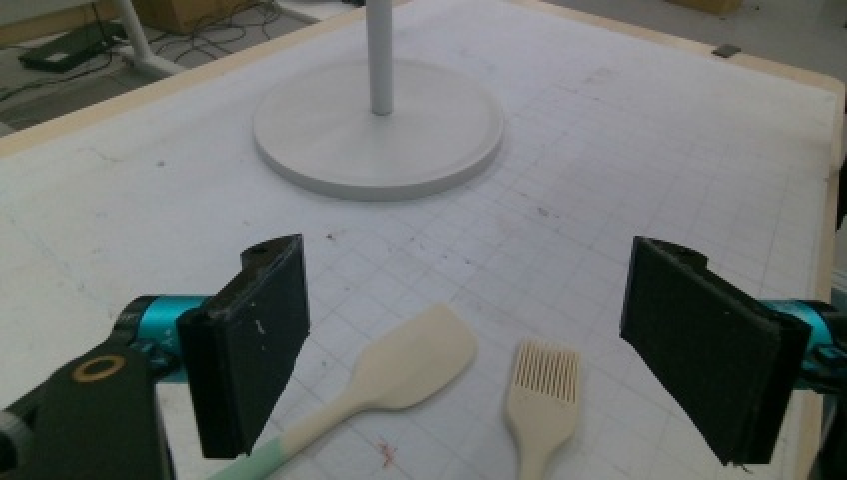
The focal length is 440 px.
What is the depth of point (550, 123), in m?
0.39
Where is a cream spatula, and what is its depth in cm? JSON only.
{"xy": [400, 375], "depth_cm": 21.2}
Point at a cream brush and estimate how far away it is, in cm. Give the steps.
Position in the image: (544, 385)
Edges: (506, 405), (579, 419)
Span in pixels = √((579 − 506)² + (419 − 405)²) = 74 px
Physical span ≈ 3.3 cm
Depth = focal length × physical span ÷ span in pixels = 440 × 3.3 ÷ 74 = 19.6 cm
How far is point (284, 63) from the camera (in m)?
0.45
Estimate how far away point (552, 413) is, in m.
0.20
